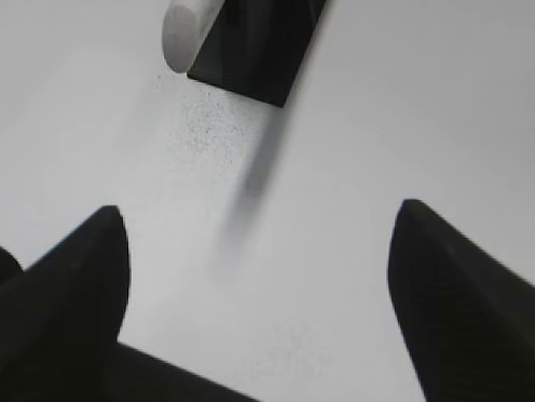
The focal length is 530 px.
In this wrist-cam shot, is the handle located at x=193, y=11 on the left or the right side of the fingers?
left
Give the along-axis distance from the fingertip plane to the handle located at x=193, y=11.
0.144 metres
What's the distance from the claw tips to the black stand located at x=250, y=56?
0.265 metres
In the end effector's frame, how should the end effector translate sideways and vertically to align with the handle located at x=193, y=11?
0.029 metres to the left; 0.025 metres up
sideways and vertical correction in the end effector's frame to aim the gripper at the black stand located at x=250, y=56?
0.004 metres to the left; 0.031 metres down
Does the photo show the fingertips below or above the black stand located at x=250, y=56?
below
